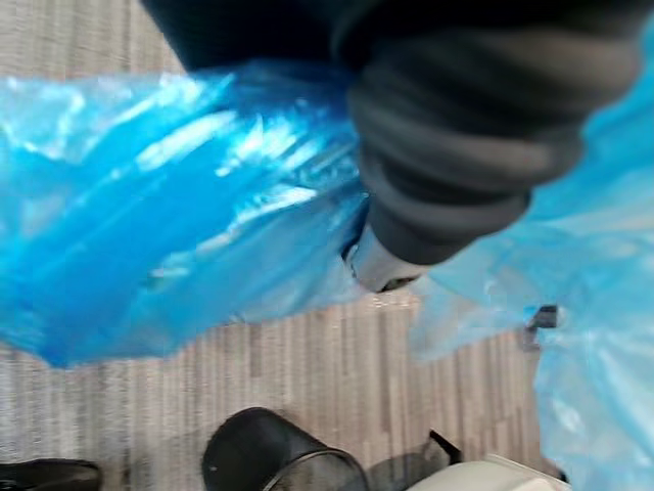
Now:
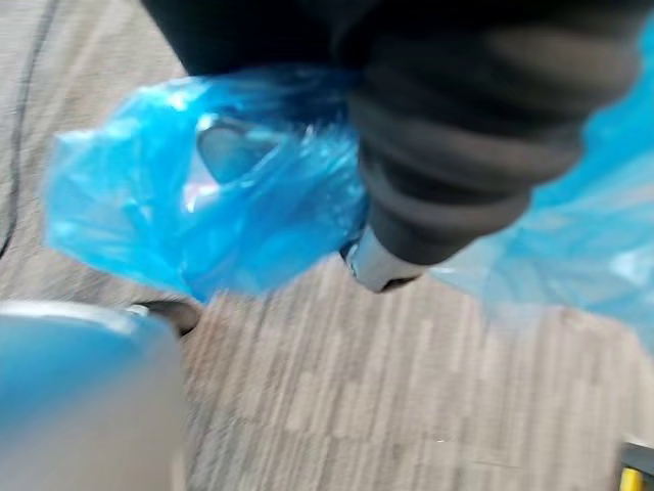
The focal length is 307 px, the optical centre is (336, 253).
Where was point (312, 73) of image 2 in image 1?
moved
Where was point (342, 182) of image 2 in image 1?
moved
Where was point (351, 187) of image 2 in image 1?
moved
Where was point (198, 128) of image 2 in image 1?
moved
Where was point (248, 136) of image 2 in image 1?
moved
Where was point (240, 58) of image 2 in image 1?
on the gripper
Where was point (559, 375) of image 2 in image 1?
hidden
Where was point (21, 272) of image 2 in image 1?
out of view
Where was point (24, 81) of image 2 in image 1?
out of view
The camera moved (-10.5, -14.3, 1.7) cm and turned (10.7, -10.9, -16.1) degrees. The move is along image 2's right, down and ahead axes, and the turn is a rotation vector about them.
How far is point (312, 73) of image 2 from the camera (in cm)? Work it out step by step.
Same point in image 1: it moved, so can't triangulate
Depth ~ 7.1 cm
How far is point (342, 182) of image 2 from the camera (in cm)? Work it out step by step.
Same point in image 1: it moved, so can't triangulate
Depth ~ 8.4 cm
